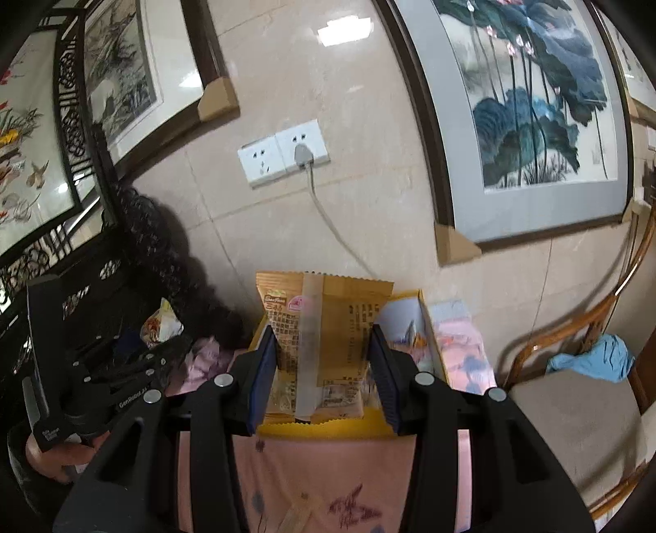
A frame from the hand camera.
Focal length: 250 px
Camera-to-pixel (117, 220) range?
Close to 454 mm.
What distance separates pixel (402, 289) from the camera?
Roughly 561 mm from the viewpoint.
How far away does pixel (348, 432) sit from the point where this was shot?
I'd estimate 324 mm.
